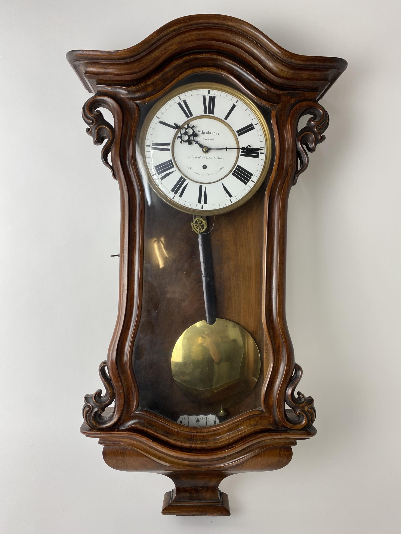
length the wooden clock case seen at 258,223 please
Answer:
Best guess, 91 centimeters.
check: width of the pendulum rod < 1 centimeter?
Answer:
no
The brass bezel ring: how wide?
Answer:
That'd be about 24 centimeters.
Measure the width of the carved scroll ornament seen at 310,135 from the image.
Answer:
It measures about 5 centimeters.
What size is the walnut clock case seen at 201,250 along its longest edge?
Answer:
Around 91 centimeters long.
